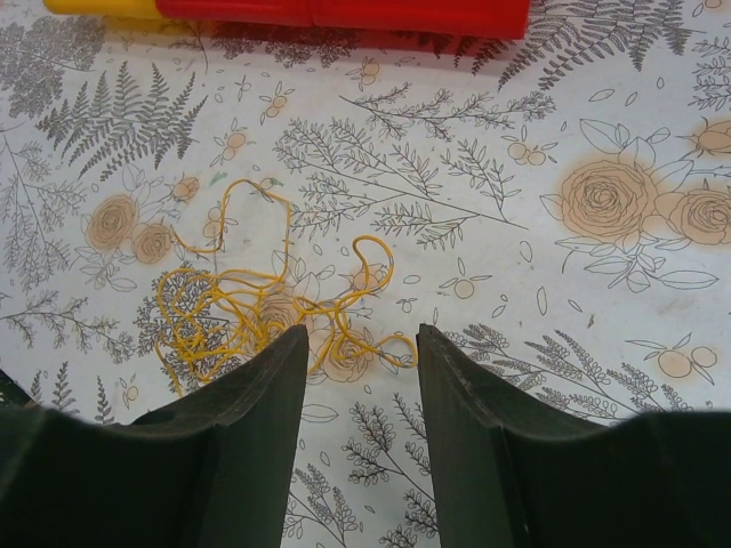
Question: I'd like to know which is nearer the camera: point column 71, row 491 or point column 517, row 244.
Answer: point column 71, row 491

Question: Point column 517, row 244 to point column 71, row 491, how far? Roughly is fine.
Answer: 8 inches

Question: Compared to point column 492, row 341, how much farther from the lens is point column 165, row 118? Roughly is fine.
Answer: 4 inches

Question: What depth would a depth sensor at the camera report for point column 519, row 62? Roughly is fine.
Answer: 10 inches

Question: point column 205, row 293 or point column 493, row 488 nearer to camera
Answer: point column 493, row 488

